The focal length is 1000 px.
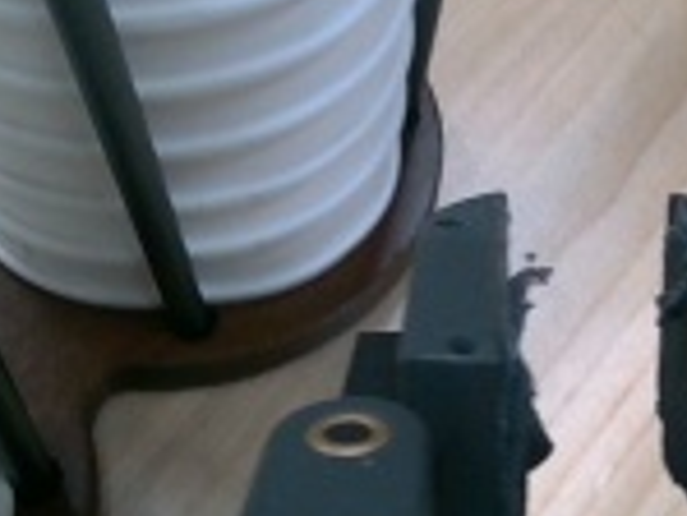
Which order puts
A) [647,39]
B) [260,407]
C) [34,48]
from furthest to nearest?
[647,39] → [260,407] → [34,48]

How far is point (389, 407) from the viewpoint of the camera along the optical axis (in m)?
0.08

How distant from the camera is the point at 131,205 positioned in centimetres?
15.3

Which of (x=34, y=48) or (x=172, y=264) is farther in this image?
(x=172, y=264)

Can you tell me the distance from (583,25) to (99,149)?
14.4 centimetres

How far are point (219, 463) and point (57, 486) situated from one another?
28 mm

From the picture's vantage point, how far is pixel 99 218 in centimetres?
16.7

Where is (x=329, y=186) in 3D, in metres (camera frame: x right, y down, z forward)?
(-0.002, -0.012, 0.178)

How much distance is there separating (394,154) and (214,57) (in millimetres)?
65

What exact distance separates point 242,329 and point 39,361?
35 mm

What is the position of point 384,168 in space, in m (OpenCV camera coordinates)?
(0.009, -0.017, 0.196)

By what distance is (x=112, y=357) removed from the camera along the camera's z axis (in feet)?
0.61

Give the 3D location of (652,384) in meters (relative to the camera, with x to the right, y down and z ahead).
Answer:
(0.062, 0.026, 0.194)

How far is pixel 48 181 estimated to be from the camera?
0.535 ft

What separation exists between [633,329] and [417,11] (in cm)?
7.8

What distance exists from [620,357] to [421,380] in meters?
0.13

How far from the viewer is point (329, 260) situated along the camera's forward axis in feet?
0.64

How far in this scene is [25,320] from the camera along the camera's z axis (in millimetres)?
190

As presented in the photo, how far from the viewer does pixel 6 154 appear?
16.0 centimetres

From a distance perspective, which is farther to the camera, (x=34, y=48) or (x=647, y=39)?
(x=647, y=39)

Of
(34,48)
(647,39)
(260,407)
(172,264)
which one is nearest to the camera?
(34,48)

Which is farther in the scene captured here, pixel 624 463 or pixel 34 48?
pixel 624 463

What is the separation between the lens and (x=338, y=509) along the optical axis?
0.222ft
